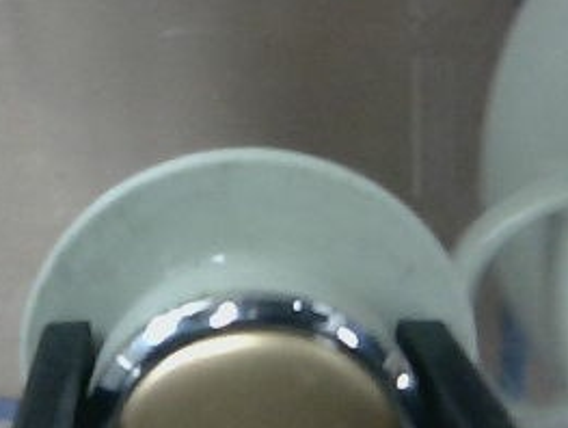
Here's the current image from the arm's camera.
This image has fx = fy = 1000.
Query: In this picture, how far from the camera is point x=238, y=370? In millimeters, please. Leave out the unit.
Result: 132
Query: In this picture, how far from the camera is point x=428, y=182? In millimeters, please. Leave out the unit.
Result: 359
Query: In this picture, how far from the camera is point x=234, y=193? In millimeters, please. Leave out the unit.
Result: 154
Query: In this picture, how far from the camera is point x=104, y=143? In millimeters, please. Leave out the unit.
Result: 350
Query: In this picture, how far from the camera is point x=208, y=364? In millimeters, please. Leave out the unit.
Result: 132
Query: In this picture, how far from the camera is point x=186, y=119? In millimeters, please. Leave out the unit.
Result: 348
